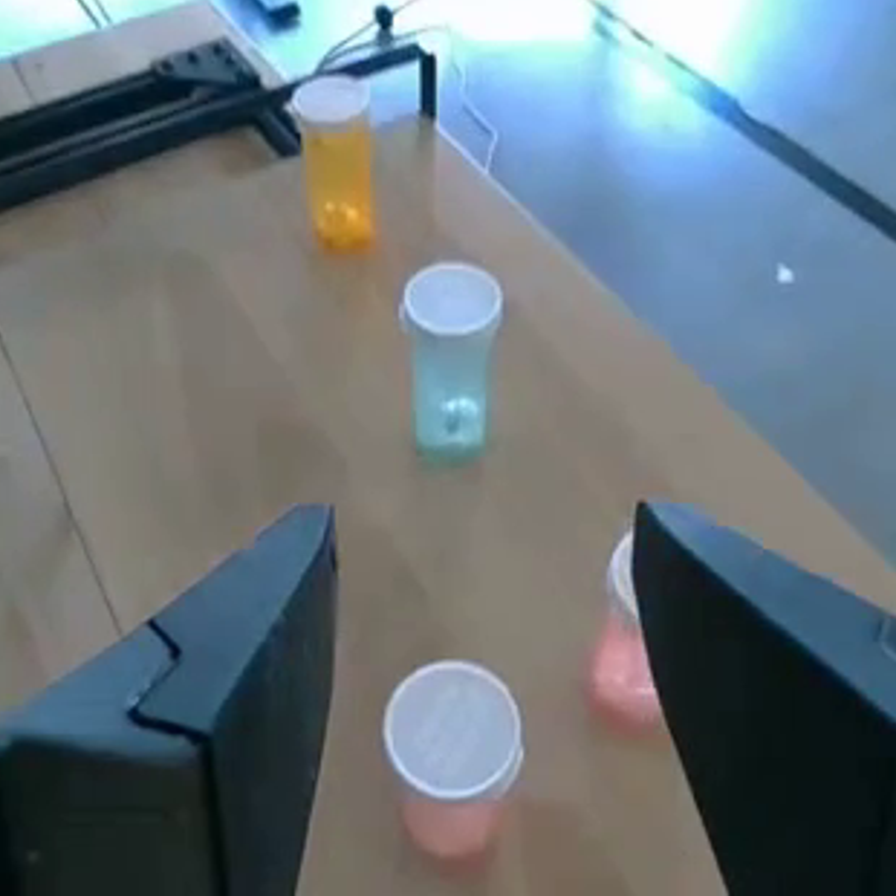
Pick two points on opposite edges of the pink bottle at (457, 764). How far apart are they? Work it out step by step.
Actual size ≈ 2.4 cm
Edges: (391, 764), (518, 764)
Size in pixels = 518 - 391 = 127 px
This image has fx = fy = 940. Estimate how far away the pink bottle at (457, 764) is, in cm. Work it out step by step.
Distance from the camera = focal length · actual size / size in pixels = 940 · 2.4 / 127 = 17.8 cm
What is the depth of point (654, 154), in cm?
197.3
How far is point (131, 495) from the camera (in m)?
0.286
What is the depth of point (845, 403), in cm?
153.9
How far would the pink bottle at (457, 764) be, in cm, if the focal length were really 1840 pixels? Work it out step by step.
Distance from the camera = focal length · actual size / size in pixels = 1840 · 2.4 / 127 = 34.8 cm
